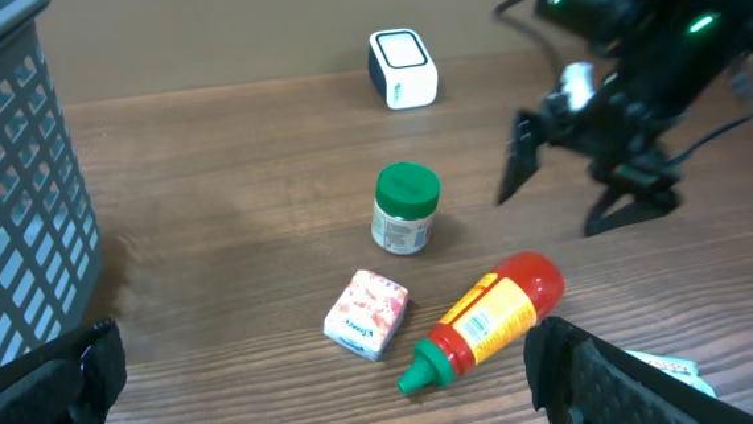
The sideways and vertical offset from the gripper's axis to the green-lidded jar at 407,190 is 77mm right and 124mm down.
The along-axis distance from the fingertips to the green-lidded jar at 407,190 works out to 322mm.
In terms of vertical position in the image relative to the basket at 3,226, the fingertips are further down.
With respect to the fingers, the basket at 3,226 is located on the left.
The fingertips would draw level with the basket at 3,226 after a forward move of 166mm.
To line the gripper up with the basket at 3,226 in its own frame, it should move 214mm left and 72mm down.
